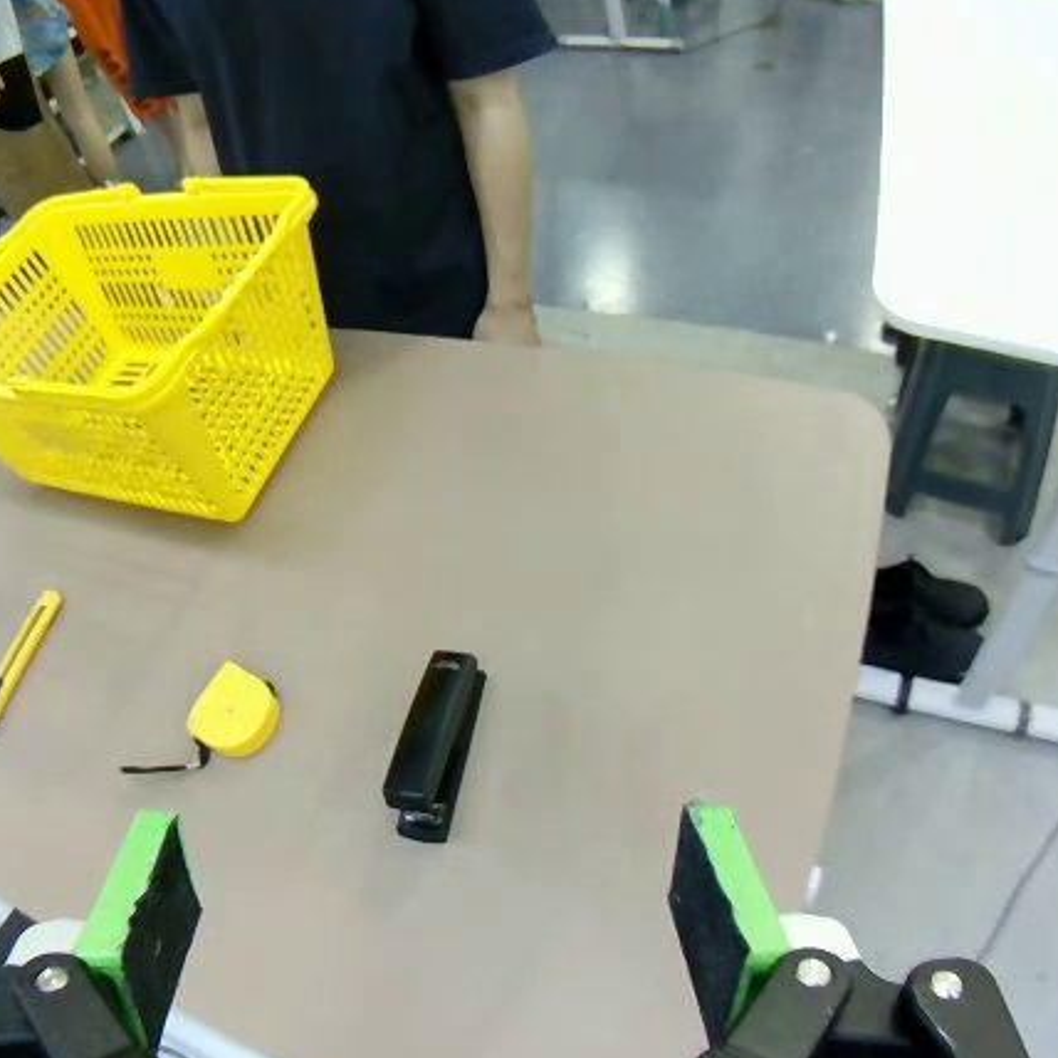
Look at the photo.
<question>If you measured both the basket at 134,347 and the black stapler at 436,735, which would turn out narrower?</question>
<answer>The black stapler.</answer>
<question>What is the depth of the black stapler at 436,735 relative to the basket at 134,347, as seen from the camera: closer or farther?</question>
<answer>Closer.</answer>
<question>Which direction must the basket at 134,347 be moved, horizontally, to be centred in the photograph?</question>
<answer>Right.</answer>
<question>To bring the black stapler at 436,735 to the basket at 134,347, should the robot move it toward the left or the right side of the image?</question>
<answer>Left.</answer>
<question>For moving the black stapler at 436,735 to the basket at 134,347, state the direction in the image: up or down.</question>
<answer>Up.</answer>
